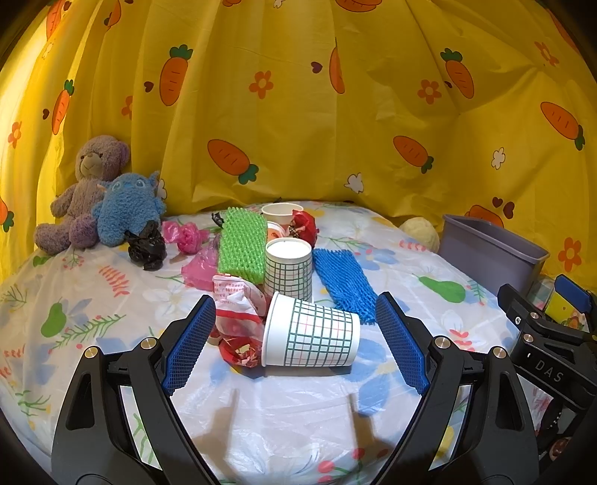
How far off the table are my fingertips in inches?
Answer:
4.0 in
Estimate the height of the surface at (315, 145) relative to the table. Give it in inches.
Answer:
7.2 in
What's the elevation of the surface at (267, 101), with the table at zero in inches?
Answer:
12.0 in
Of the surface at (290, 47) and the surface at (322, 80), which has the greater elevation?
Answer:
the surface at (290, 47)
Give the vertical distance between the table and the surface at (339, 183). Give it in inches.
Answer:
3.5 in
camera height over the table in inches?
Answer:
7.3 in
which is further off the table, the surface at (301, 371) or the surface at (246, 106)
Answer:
the surface at (246, 106)
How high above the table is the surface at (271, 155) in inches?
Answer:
6.2 in
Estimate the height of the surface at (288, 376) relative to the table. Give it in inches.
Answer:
0.0 in
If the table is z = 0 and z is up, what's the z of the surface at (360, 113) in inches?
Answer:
11.5 in
